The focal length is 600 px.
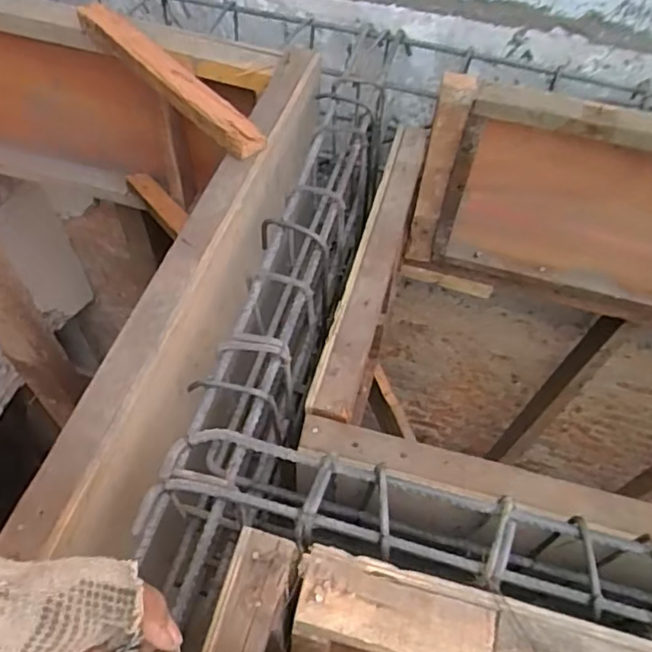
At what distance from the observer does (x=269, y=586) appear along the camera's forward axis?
0.514 m

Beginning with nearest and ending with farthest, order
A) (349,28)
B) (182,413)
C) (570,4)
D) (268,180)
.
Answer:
1. (182,413)
2. (268,180)
3. (570,4)
4. (349,28)

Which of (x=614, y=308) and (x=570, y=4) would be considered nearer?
(x=570, y=4)

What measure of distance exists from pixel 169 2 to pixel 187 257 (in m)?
0.704

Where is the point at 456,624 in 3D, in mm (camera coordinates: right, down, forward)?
(109, 250, 505)

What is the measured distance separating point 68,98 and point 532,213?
36.77 inches

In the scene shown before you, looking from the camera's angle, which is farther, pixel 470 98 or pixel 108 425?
pixel 470 98

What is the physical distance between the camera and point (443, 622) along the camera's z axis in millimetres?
505

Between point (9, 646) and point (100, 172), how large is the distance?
1178mm

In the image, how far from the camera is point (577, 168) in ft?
3.177

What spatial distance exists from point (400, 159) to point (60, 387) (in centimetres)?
64.9

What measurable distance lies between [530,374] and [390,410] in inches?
33.15

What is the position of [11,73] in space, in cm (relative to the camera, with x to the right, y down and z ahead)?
(-63.8, -51.3, 122.3)

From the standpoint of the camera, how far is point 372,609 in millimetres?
508

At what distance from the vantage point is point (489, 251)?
1197 mm

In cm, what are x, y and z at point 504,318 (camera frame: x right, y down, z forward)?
(50.3, -2.0, 169.2)

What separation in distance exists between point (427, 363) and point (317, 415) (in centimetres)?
130.7

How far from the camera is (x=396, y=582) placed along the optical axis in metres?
0.523

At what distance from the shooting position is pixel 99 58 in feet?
3.482

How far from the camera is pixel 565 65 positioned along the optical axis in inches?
41.13

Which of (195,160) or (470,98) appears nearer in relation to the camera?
(470,98)

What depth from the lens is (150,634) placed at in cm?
35.9

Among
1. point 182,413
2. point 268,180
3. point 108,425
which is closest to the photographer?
point 108,425
